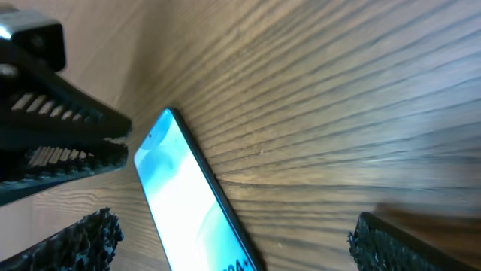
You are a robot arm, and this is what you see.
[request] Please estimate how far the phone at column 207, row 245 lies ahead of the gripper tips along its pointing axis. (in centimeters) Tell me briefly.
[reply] 5.0 cm forward.
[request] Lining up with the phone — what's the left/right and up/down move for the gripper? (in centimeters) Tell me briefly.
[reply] I'd say 2.1 cm left and 6.9 cm down.
